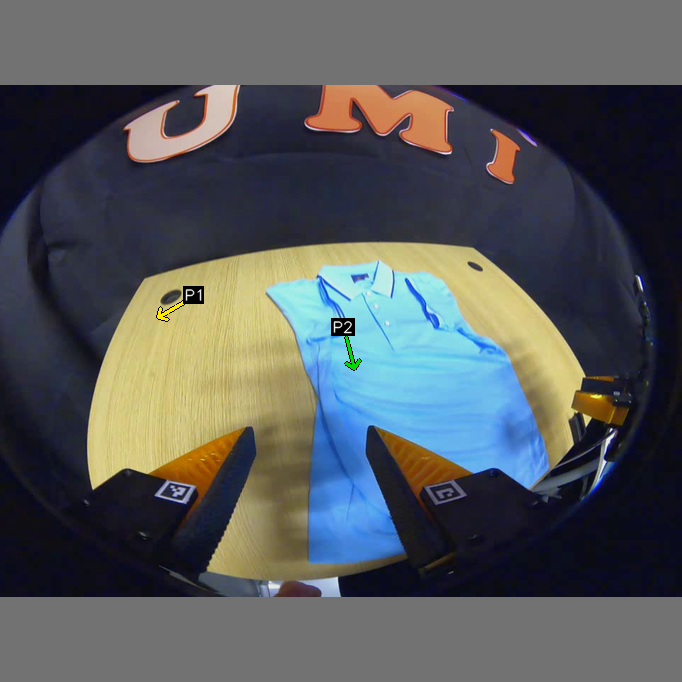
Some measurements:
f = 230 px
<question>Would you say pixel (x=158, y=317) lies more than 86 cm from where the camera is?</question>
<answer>no</answer>
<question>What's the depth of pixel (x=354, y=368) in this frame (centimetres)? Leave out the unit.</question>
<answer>32.7</answer>
